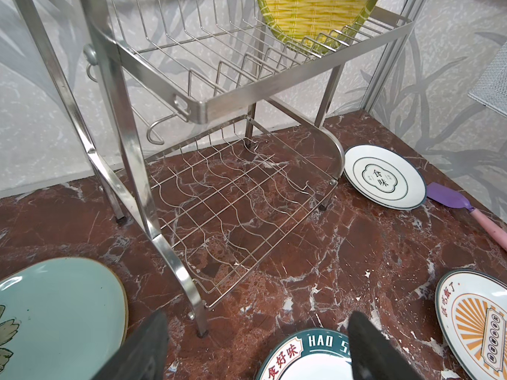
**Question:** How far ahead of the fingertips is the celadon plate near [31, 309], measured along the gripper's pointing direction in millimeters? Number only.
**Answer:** 166

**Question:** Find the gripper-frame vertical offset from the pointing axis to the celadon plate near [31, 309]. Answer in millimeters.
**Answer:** 197 down

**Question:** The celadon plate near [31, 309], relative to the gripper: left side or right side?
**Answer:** left

